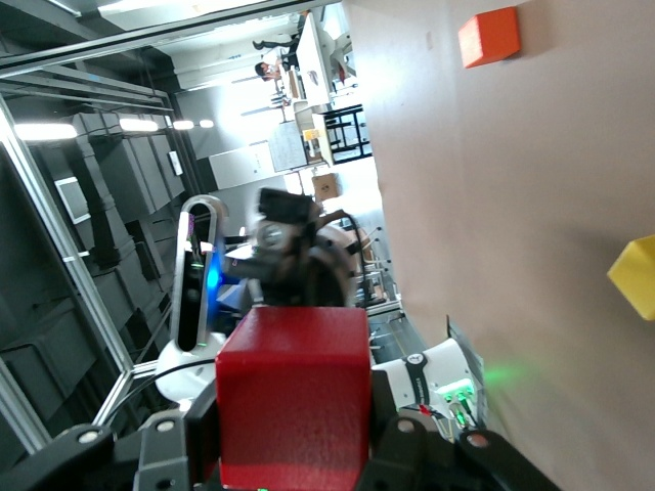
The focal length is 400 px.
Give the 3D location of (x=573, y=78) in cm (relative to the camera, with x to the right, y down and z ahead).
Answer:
(24.2, -16.8, 38.9)

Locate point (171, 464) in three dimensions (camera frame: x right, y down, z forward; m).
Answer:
(-0.038, 0.052, 0.093)

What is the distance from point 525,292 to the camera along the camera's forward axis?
0.58m

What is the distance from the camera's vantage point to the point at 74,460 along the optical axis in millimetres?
98

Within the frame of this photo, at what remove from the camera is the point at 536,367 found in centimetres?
59.7

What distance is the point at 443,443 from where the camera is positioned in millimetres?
113

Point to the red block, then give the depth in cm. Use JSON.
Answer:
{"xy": [292, 389], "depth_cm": 12.6}

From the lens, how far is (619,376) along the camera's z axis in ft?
1.39

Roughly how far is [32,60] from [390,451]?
1.57 meters

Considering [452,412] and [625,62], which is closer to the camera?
[625,62]

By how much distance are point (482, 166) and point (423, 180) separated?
297 mm

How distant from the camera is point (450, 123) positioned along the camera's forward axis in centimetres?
70.0

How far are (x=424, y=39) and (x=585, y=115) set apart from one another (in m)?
0.43

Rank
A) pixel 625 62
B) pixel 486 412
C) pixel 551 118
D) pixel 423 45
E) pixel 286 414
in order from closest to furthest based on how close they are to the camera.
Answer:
pixel 286 414 → pixel 625 62 → pixel 551 118 → pixel 423 45 → pixel 486 412

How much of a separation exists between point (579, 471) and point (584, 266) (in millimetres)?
319

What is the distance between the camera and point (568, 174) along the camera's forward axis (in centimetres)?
42.8

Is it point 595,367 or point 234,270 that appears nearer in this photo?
point 234,270

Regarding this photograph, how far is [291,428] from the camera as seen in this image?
0.418 feet
